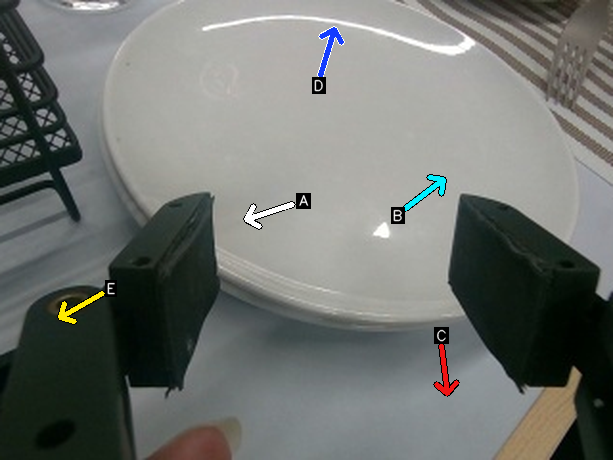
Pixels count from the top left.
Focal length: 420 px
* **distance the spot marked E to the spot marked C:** 4.7 inches
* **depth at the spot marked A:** 6.3 inches
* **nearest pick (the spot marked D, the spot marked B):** the spot marked B
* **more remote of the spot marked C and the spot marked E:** the spot marked C
